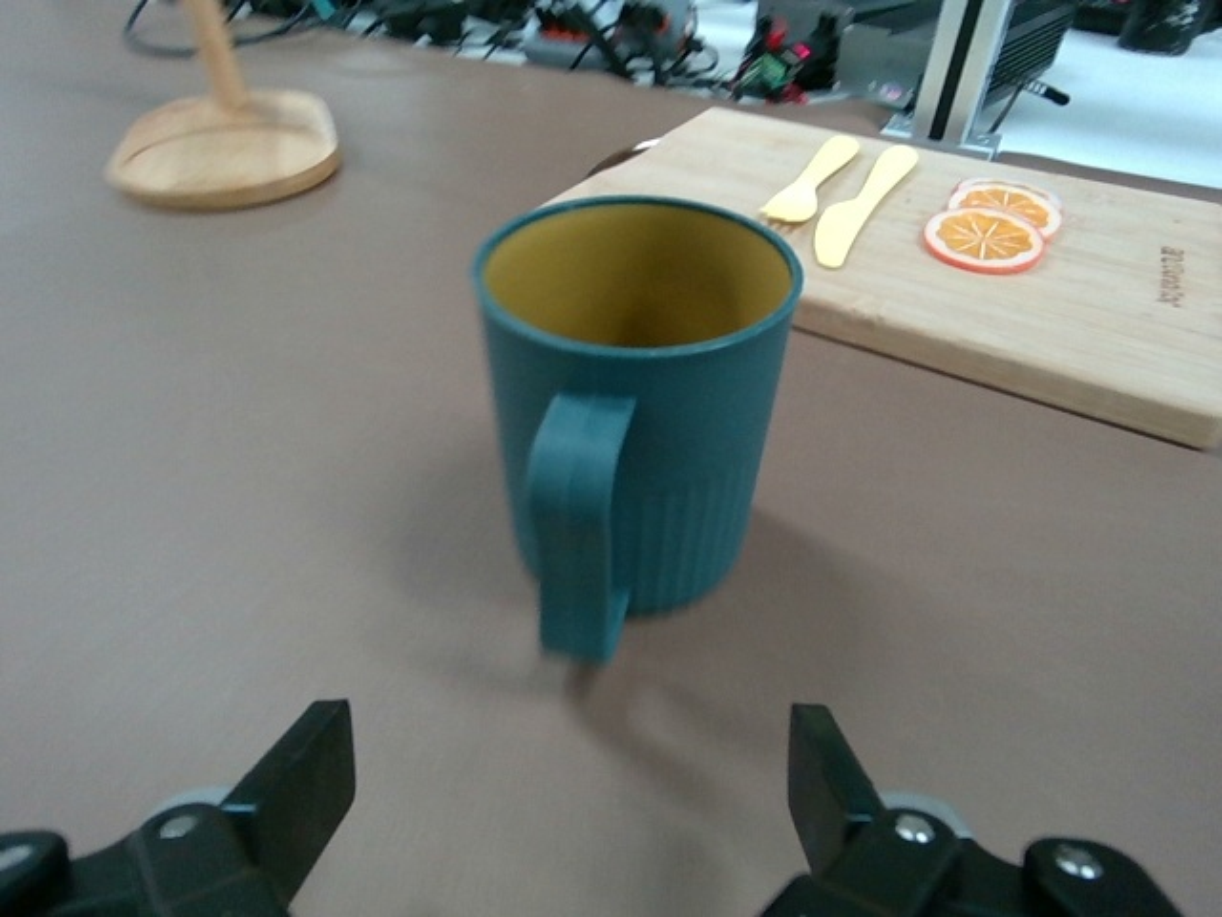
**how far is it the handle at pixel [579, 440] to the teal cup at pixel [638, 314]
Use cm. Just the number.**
8.9

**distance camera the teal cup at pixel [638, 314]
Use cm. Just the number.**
23.0

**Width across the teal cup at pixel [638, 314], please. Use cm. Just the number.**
7.0

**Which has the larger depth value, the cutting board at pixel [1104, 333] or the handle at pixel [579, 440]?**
cutting board

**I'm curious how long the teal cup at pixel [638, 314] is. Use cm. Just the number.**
11.9

